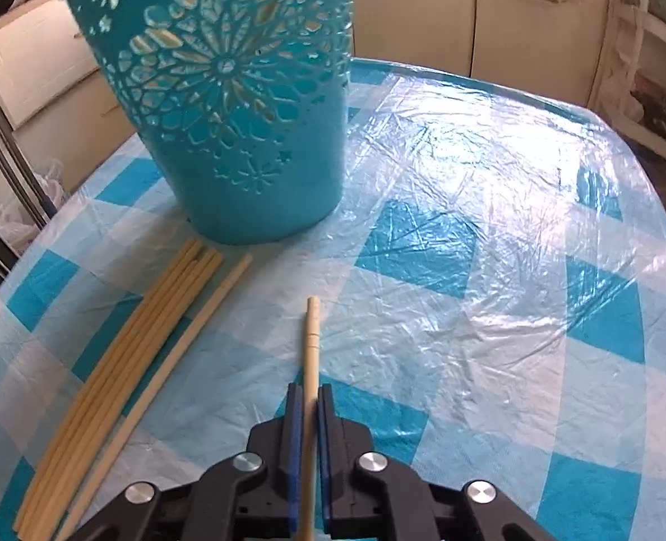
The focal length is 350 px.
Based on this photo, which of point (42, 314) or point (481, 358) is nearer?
point (481, 358)

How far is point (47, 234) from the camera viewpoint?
0.687ft

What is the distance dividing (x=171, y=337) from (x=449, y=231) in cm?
15.1

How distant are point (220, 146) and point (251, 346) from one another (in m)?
0.085

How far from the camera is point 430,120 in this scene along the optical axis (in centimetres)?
25.6

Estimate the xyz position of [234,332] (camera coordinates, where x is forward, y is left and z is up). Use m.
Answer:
(0.146, 0.044, -0.027)

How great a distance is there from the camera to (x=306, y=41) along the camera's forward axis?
0.107 m

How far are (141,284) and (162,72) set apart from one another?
0.379ft

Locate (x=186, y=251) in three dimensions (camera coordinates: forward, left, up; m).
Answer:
(0.176, 0.079, 0.012)

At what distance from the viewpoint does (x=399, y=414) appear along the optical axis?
0.120 metres

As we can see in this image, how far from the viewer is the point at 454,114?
0.263 metres

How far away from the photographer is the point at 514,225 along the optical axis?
0.589 ft

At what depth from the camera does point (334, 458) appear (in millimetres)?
74

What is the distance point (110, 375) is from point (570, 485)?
20.5 centimetres

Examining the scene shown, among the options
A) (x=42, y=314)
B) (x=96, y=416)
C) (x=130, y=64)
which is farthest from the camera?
(x=42, y=314)

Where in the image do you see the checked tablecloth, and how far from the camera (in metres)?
(506, 328), 0.139 metres

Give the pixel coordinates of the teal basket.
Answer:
(227, 103)

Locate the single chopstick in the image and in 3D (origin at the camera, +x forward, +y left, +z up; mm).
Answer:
(310, 361), at (130, 8, -35)

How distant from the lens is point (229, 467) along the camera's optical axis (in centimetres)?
6.6

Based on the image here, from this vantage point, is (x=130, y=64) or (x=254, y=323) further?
(x=254, y=323)
